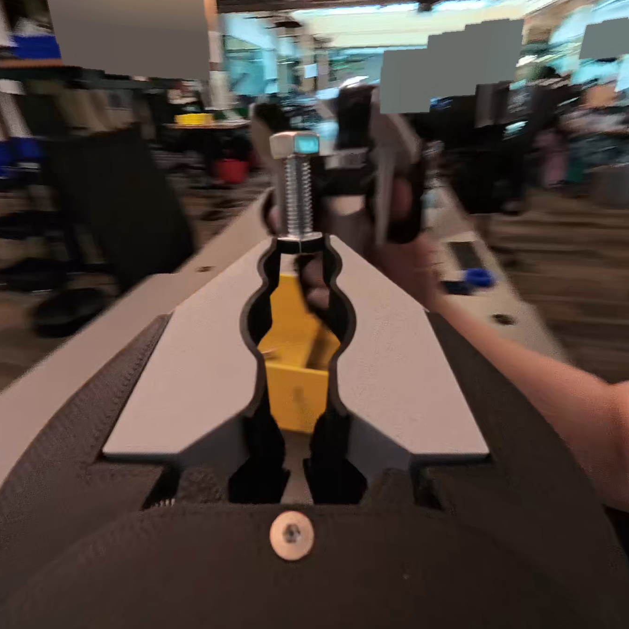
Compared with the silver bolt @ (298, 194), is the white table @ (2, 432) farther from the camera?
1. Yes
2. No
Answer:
1
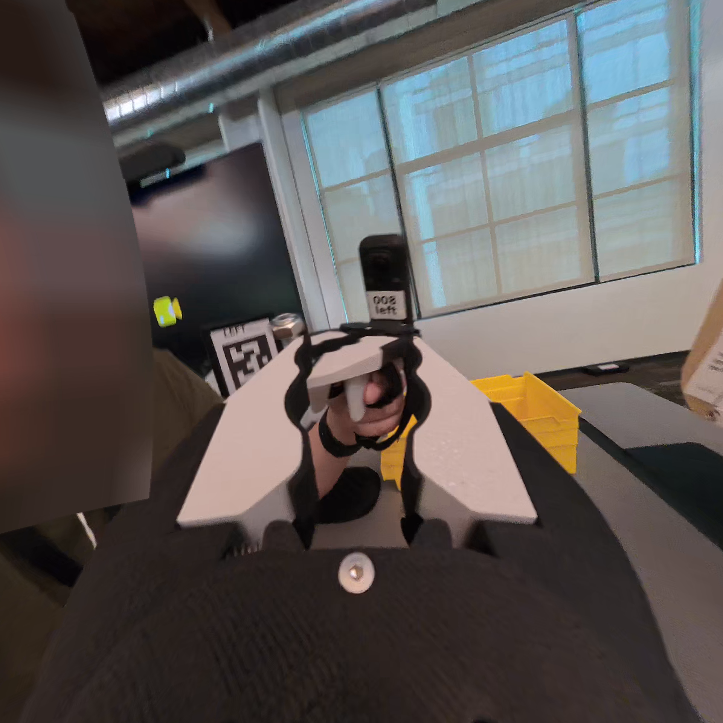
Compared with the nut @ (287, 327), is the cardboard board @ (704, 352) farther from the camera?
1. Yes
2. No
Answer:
1
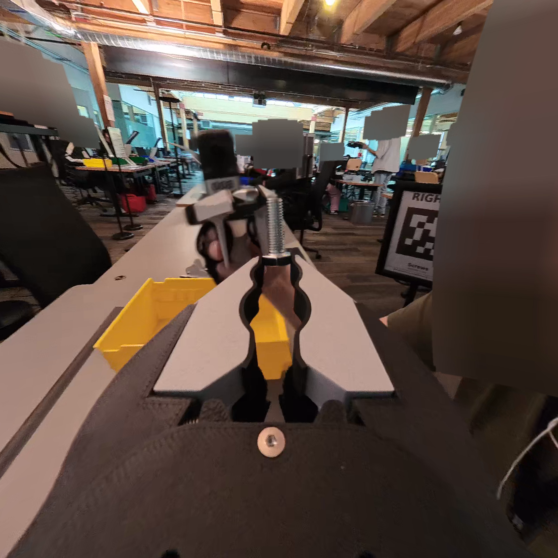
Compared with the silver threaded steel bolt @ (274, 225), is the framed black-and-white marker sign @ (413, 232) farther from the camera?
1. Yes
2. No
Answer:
1
